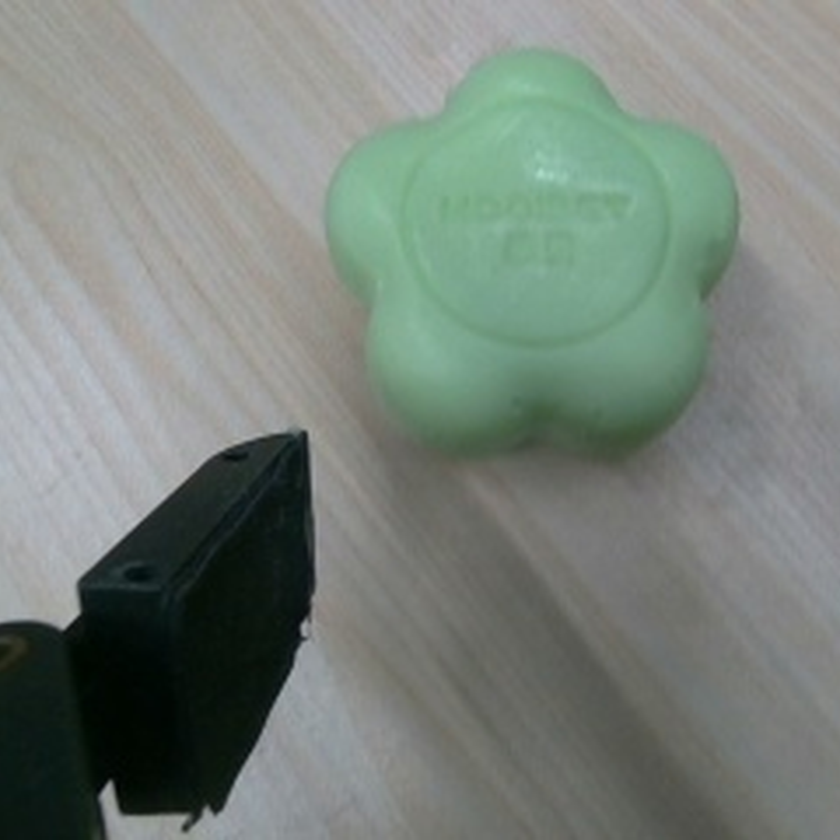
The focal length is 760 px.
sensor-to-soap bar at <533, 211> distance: 11.0 cm
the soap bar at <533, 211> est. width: 6.0 cm
